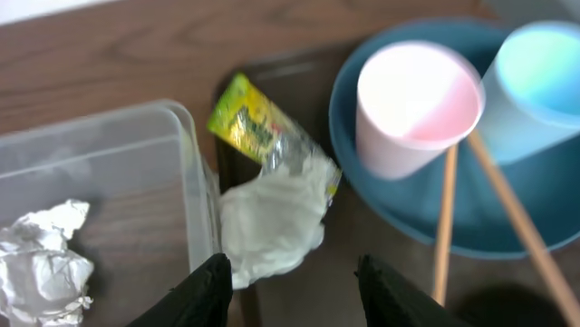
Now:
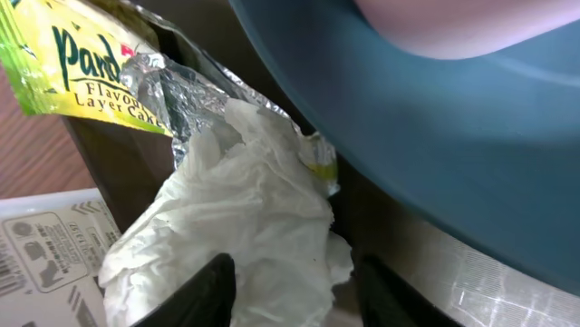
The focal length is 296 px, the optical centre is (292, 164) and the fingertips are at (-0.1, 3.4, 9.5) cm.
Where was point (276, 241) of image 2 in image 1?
[301, 215]
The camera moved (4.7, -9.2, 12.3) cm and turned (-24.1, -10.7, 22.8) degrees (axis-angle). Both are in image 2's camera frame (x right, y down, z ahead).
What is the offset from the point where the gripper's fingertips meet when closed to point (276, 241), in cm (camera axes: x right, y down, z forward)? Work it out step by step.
In image 1: (301, 215)
Lens distortion: small
Corrected for the turn = (301, 215) rotated by (24.1, 10.7, -22.8) degrees = (352, 72)
Disparity in y = 72 − 241 = -169 px
Pixels from centre = 72 − 164 = -92 px
Depth = (focal length × move down − pixels from centre × move ahead) ÷ disparity = (296 × (-9.2) − (-92) × 12.3) ÷ (-169) = (-2723.2 − (-1131.6)) ÷ (-169) = -1591.6 ÷ (-169) = 9.4 cm
Right of the camera = (x − centre x) × depth ÷ focal length = (276 − 292) × 9.4 ÷ 296 = -0.5 cm
Down from the camera = (y − centre y) × depth ÷ focal length = (241 − 164) × 9.4 ÷ 296 = 2.4 cm
Offset = (right, down, depth) − fingertips = (-0.5, 2.4, 9.4) − (-0.1, 3.4, 9.5) = (-0.4, -1.0, -0.1) cm
Between the fingers? yes
